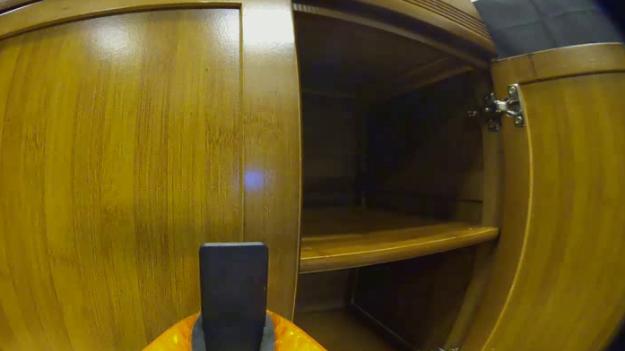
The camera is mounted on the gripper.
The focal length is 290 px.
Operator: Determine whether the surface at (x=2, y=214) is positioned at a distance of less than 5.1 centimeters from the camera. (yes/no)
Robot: No
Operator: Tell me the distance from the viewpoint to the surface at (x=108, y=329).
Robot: 12.7 centimeters
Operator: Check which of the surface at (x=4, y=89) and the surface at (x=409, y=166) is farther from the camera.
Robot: The surface at (x=409, y=166)
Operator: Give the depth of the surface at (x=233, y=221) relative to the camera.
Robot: 15.7 centimeters
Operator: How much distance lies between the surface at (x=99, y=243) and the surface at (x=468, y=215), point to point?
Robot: 37.9 centimeters
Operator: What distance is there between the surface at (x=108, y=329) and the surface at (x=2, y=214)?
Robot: 11.6 centimeters
